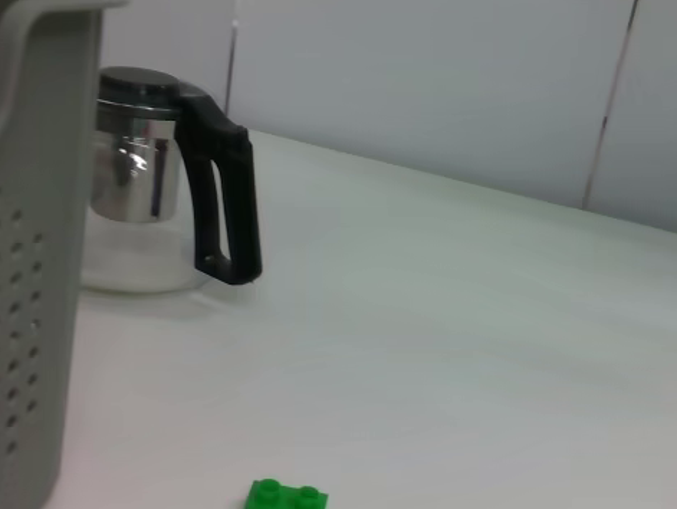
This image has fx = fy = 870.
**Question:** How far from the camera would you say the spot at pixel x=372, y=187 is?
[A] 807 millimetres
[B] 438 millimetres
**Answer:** [A]

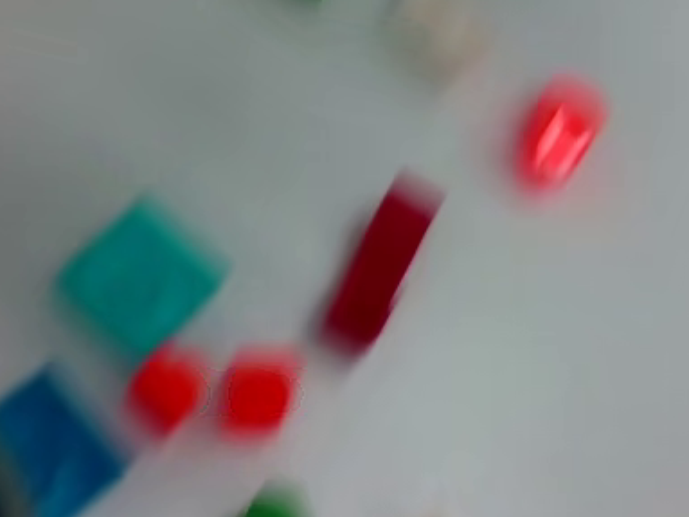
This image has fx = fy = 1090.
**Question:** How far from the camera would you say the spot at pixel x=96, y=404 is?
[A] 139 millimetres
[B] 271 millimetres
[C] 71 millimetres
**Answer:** [B]

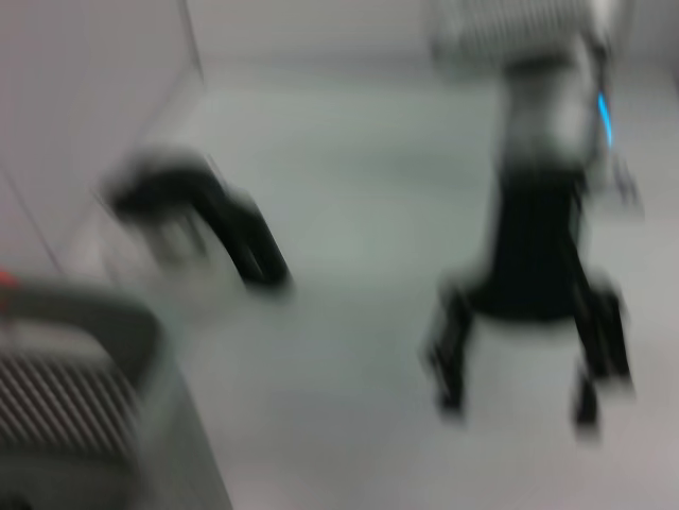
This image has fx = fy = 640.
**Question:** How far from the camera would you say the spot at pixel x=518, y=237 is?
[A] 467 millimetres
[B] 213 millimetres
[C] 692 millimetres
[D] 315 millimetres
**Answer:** [D]

